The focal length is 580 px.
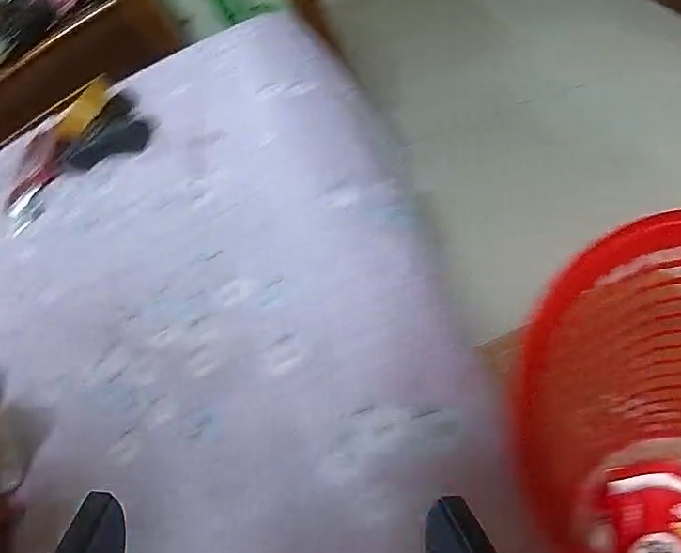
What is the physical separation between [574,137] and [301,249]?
1.435m

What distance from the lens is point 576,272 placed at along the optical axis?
0.253 metres

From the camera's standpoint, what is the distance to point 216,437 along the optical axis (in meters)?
0.287

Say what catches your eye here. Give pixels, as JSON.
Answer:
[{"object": "red wrapper", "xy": [653, 522]}]

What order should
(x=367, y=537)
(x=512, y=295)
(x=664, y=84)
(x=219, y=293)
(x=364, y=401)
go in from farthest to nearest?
1. (x=664, y=84)
2. (x=512, y=295)
3. (x=219, y=293)
4. (x=364, y=401)
5. (x=367, y=537)

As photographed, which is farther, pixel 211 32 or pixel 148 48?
pixel 211 32

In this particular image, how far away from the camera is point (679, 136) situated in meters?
1.426

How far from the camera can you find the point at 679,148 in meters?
1.394

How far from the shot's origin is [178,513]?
262mm

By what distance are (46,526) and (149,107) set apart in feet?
1.638

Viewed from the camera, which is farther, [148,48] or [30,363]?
[148,48]

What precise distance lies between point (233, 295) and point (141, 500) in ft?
0.462

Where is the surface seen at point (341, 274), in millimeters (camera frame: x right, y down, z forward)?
(1, -1, 337)

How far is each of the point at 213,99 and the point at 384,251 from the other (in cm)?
33.7

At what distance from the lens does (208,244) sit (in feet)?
1.334

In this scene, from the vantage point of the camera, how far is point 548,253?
1.304 meters

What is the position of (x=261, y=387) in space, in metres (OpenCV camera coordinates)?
(-0.042, 0.059, 0.300)

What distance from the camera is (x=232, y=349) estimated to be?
12.85 inches
